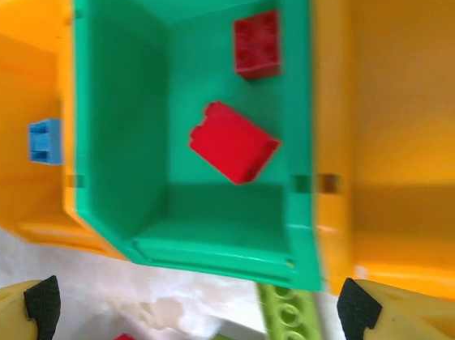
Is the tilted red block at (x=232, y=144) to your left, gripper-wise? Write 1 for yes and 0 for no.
0

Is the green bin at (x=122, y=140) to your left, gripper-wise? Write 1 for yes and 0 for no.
1

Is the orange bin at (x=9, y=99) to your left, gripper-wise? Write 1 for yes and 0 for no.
1

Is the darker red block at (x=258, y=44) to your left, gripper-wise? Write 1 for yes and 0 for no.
0

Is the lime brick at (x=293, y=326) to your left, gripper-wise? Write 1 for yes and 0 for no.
0

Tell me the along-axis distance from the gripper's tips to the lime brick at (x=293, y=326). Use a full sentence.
Depth-wise, along the approach, the lime brick at (x=293, y=326) lies in front of the fingers by 2.3 in.

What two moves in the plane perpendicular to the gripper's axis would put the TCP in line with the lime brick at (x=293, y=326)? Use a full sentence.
Aligning the claw with the lime brick at (x=293, y=326) in the end effector's frame takes 2.2 in to the right and 3.4 in down.

